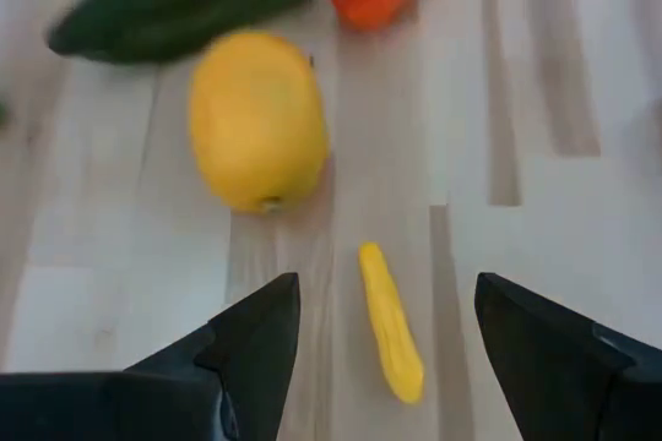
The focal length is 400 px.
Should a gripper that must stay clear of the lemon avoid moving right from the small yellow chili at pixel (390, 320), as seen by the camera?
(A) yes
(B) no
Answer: (B)
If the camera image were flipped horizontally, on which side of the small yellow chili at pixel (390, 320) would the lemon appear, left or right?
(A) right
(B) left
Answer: (A)
